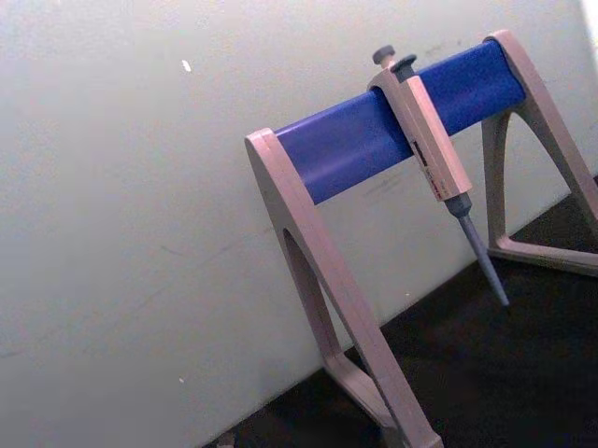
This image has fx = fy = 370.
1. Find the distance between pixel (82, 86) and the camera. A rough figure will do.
It's 37 centimetres away.
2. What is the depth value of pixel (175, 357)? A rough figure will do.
44 centimetres, roughly.
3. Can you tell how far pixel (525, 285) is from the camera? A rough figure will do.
I'd say 45 centimetres.
